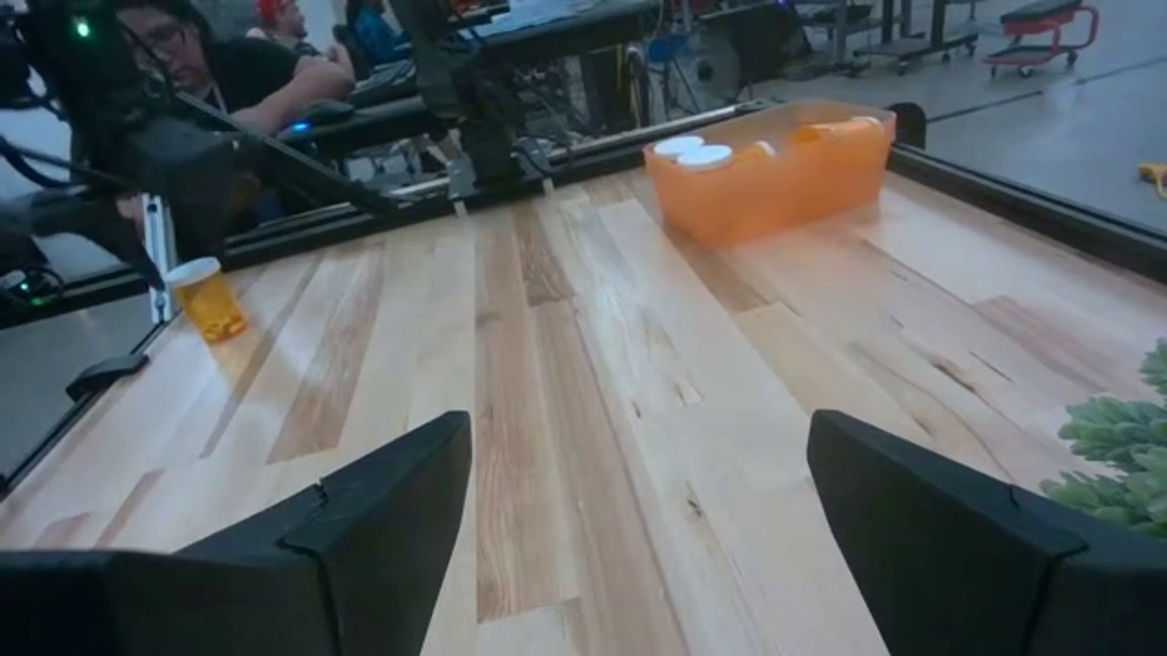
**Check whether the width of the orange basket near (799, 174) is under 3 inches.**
no

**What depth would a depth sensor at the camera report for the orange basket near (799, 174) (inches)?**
Approximately 18.9 inches.

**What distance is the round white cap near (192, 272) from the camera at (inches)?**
Depth: 20.0 inches.

